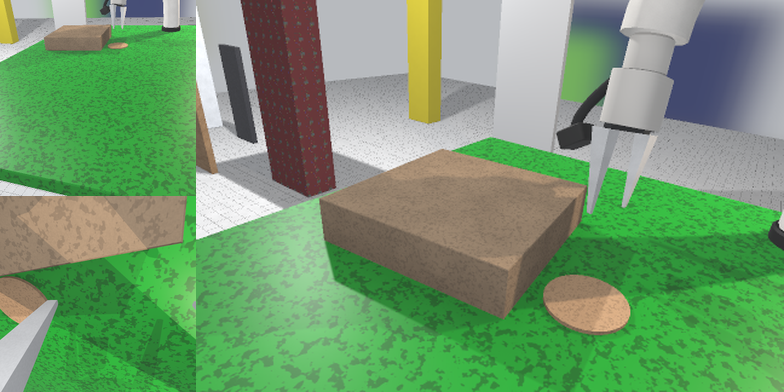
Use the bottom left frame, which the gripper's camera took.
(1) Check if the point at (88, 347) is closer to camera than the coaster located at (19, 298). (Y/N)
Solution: N
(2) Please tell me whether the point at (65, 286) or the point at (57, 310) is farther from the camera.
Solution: The point at (57, 310)
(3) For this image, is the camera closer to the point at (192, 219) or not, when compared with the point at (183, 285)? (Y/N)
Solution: Y
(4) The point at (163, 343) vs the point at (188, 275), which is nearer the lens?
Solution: The point at (188, 275)
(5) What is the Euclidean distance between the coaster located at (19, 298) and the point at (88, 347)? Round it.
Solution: Approx. 5 in
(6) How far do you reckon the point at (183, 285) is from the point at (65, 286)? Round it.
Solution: Approx. 5 in
